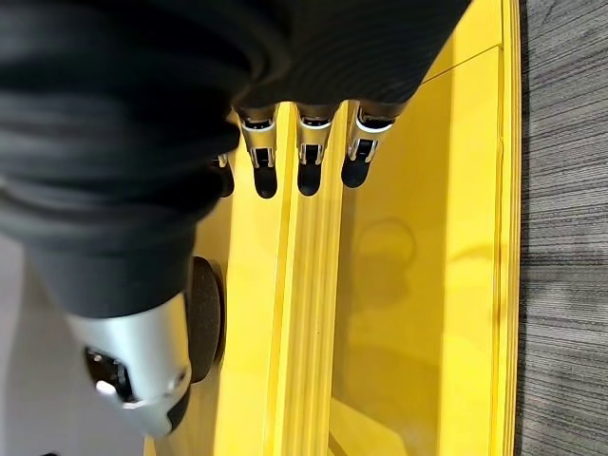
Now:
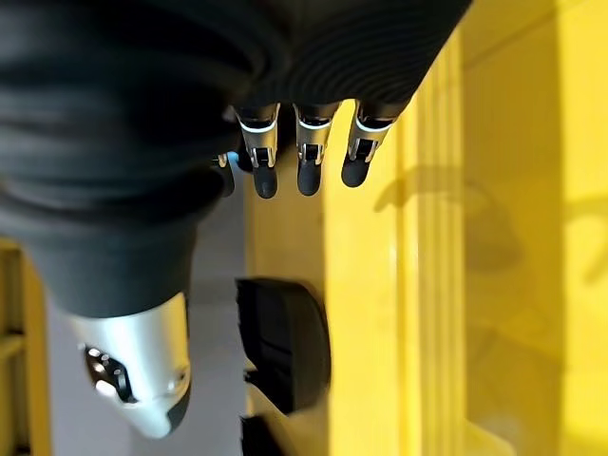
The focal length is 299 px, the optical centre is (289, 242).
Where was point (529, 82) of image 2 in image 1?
[426, 106]
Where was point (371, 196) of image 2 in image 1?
hidden
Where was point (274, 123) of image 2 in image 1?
on the gripper
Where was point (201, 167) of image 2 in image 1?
on the gripper
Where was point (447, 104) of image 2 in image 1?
hidden
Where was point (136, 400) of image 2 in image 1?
on the gripper
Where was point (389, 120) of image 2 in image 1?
on the gripper
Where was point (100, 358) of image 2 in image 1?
on the gripper
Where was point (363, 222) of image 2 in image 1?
hidden
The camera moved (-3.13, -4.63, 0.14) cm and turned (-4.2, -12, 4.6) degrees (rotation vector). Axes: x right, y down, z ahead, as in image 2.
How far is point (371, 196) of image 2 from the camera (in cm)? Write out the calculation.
Match in image 1: hidden, so can't triangulate
Depth by eye ≈ 20.6 cm
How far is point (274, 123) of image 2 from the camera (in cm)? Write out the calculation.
Match in image 1: it moves with the camera, so can't triangulate
Depth by eye ≈ 12.0 cm
